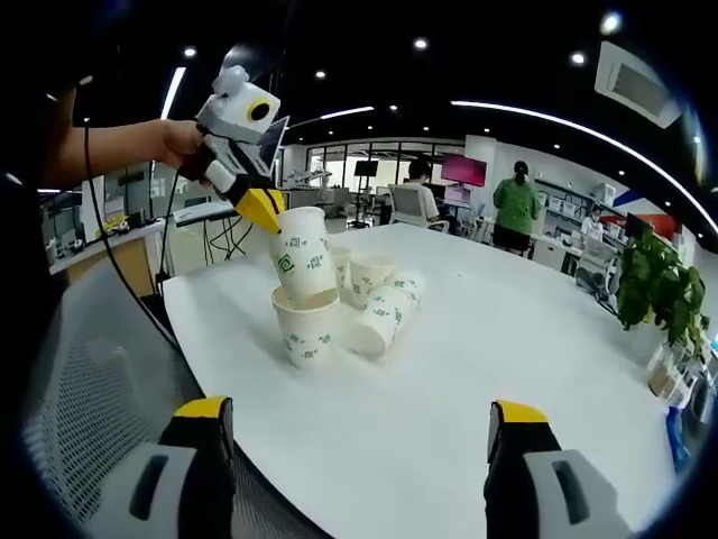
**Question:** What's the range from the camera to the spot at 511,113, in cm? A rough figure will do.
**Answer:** 268 centimeters

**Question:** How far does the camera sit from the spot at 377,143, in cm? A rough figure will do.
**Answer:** 508 centimeters

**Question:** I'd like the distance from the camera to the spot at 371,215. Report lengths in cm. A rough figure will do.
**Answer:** 493 centimeters

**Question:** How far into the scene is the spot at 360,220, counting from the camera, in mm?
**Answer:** 5064 millimeters

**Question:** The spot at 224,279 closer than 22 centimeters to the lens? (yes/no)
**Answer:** no

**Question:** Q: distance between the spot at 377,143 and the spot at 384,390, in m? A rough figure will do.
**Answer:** 6.14 meters

